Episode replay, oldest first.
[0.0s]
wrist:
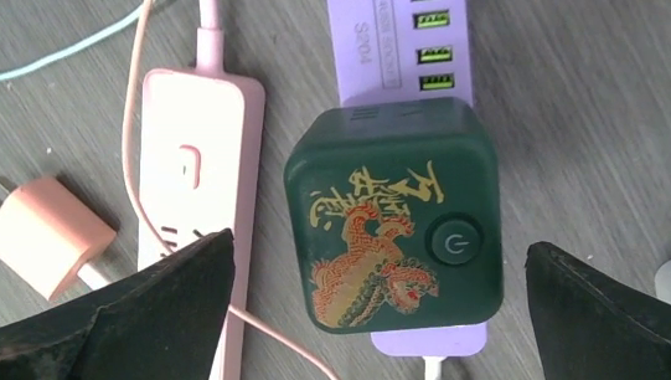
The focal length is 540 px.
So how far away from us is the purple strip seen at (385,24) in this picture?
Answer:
About 18.8 centimeters
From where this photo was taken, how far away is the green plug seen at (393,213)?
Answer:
About 13.9 centimeters
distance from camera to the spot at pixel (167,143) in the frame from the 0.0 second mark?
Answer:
About 22.6 centimeters
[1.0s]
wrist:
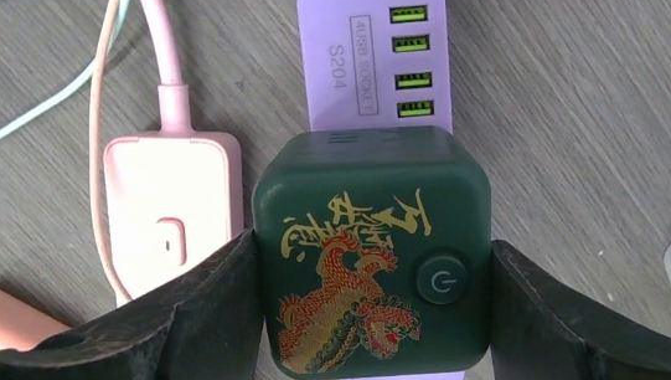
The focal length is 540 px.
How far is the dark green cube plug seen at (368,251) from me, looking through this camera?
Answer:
About 12.5 centimeters
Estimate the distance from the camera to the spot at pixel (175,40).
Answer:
About 21.0 centimeters
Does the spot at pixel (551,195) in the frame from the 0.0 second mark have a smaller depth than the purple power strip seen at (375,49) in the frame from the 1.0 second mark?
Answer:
No
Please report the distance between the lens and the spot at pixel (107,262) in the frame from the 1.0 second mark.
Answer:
About 20.3 centimeters
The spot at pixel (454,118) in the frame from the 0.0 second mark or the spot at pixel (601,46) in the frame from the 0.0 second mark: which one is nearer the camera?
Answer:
The spot at pixel (454,118) in the frame from the 0.0 second mark
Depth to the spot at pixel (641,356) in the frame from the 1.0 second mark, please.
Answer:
About 6.4 centimeters
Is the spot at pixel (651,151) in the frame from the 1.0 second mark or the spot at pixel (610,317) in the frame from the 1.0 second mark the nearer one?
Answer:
The spot at pixel (610,317) in the frame from the 1.0 second mark
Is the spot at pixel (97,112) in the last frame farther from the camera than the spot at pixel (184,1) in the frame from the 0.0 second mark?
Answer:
No
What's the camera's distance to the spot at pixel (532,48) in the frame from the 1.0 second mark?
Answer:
About 20.3 centimeters
